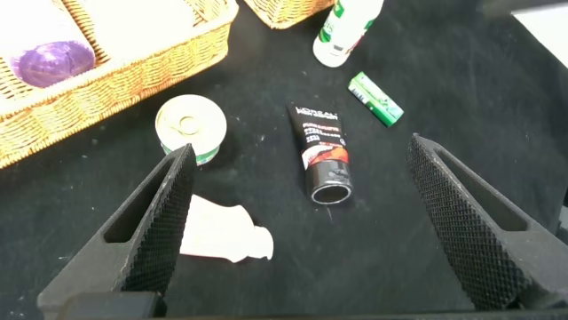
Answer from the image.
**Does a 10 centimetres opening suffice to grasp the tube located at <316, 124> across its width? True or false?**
True

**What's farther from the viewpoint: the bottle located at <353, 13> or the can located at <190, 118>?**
The farther one is the bottle.

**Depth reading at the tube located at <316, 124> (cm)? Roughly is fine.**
Depth: 33 centimetres.

